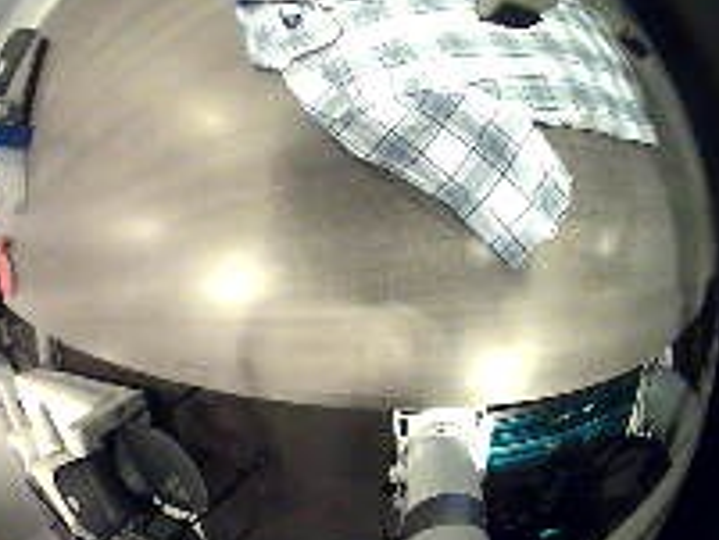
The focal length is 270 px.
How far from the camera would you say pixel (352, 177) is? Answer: 25.3 cm
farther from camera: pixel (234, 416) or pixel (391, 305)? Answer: pixel (234, 416)
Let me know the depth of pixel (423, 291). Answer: 25.8 cm
